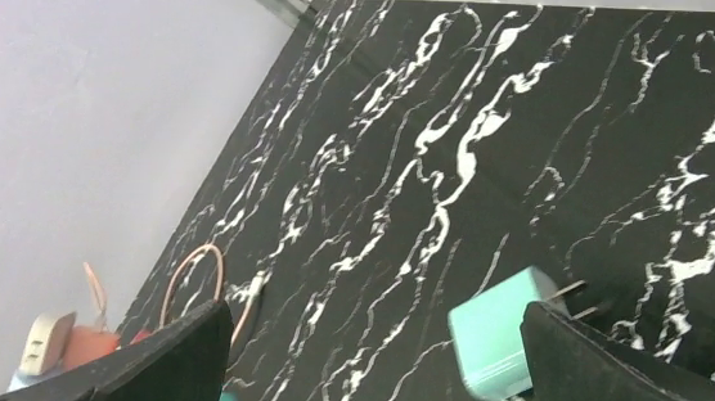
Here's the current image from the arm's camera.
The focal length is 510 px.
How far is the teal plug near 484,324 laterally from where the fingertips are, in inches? 1.7 inches to the right
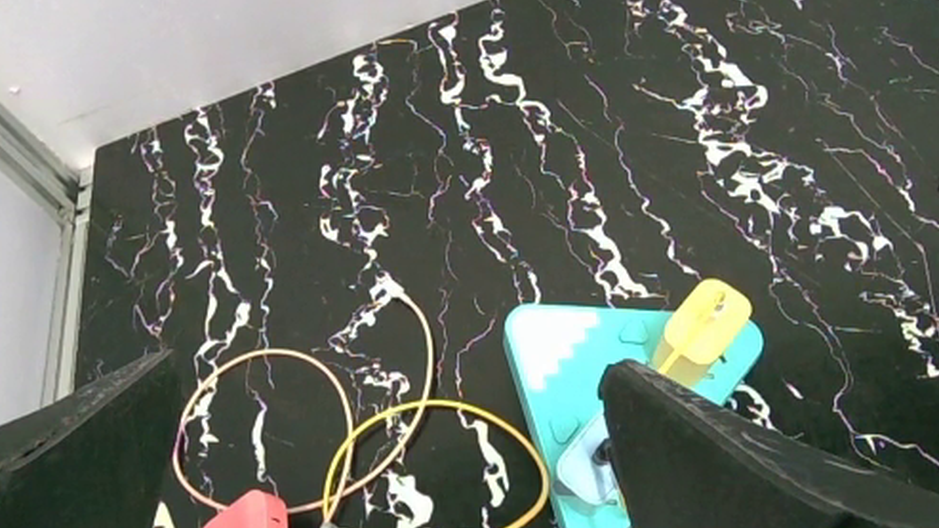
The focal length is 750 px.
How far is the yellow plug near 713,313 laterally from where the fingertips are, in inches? 5.8 inches to the right
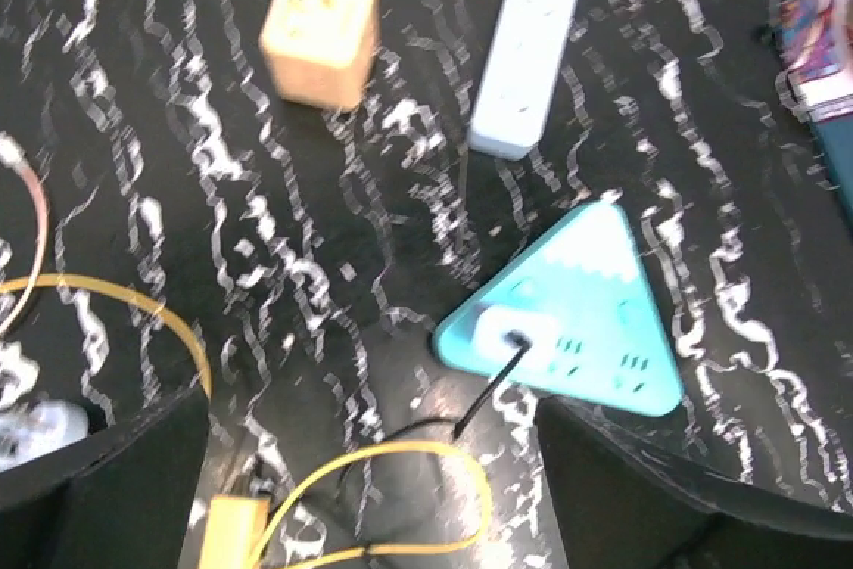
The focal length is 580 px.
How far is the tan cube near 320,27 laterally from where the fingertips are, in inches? 1.4 inches to the left
